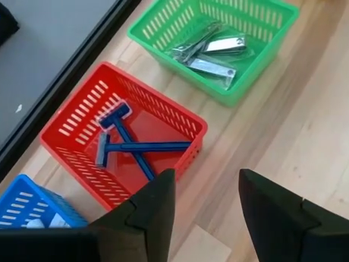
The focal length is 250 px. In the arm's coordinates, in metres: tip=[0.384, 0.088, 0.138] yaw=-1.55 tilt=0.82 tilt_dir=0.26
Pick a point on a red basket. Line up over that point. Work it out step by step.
Red basket: at (71, 141)
Spot straight below the gripper: (233, 221)
Gap right in the image ≈ -0.178 m
Gap up in the image ≈ 0.091 m
Image right, in the arm's axes = (cos(yaw), sin(yaw)) = (cos(-1.55), sin(-1.55)) = (0.021, -1.000)
Image up, in the arm's axes = (-sin(yaw), cos(yaw)) = (1.000, 0.021)
Move = gap right × image right + gap up × image up = -0.178 × (0.021, -1.000) + 0.091 × (1.000, 0.021) = (0.087, 0.180) m
Target = tip + move = (0.384, 0.088) + (0.087, 0.180) = (0.471, 0.268) m
Length of the move = √(0.087² + 0.180²) = 0.200 m
Already lined up (within 0.02 m)? 0.200 ≥ 0.02, so no
